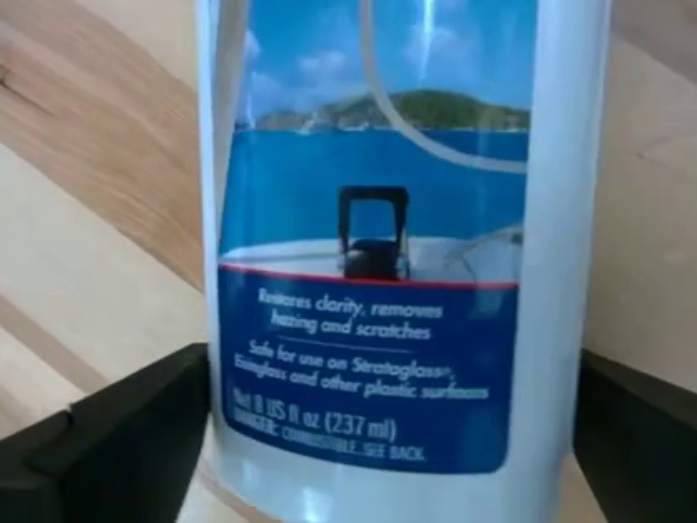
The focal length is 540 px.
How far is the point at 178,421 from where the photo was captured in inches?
3.41

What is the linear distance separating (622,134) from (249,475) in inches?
3.41

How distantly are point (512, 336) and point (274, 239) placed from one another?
3.8 centimetres

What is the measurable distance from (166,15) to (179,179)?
3.3cm

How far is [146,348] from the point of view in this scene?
4.96 inches

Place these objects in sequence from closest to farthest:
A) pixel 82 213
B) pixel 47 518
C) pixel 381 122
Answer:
pixel 47 518 < pixel 381 122 < pixel 82 213

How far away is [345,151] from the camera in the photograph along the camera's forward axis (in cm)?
7.8

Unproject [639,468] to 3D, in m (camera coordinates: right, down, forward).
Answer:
(0.044, 0.031, 0.082)

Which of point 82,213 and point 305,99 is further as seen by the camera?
point 82,213

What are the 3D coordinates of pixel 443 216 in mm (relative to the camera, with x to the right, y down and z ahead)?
(13, -6, 77)

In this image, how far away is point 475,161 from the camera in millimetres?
76

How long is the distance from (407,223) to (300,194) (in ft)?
0.054

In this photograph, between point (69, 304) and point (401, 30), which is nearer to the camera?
point (401, 30)

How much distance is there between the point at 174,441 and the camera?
0.283ft

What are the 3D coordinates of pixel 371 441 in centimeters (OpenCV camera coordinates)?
(0.3, 2.7, 8.2)

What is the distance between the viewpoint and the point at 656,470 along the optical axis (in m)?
0.078

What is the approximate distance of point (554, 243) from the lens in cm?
8.0

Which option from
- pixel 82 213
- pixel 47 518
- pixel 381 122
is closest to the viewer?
pixel 47 518

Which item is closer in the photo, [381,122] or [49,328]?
[381,122]

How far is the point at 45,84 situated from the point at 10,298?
5.3 cm

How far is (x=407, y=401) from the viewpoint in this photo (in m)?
0.080

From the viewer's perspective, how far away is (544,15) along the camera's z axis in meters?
0.074
